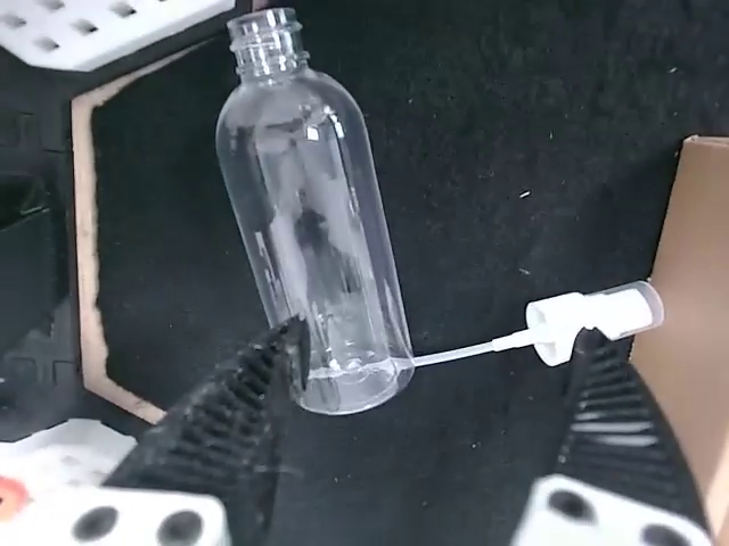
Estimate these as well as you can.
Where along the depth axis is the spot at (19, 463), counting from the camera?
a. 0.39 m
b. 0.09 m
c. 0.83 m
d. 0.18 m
d
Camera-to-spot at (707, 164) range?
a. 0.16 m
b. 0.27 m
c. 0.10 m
a
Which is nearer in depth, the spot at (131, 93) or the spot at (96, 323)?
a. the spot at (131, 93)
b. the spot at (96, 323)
a
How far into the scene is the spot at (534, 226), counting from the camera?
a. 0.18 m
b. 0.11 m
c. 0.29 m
a
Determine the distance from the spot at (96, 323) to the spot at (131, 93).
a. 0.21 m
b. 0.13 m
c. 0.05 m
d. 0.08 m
d
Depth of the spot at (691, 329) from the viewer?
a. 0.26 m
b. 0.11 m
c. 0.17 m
c
